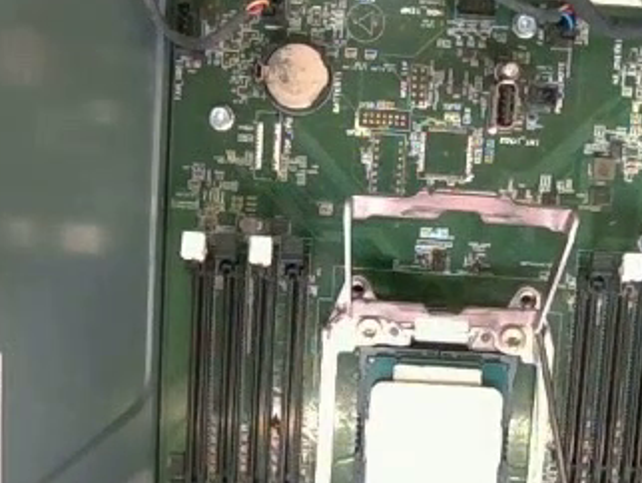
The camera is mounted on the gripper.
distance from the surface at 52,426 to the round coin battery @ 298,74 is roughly 12.6 cm
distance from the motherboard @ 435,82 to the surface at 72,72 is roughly 11.4 cm
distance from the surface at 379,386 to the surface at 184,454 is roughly 7.1 cm
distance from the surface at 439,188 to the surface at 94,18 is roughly 11.4 cm
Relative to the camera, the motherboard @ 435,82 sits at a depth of 25.4 cm.
